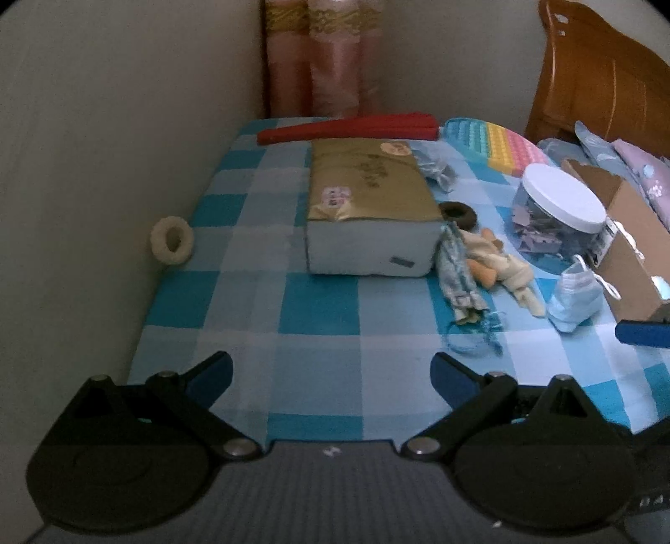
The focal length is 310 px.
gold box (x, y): (369, 201)
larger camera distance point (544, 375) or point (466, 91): point (466, 91)
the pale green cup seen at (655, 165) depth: not visible
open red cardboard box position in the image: not in the image
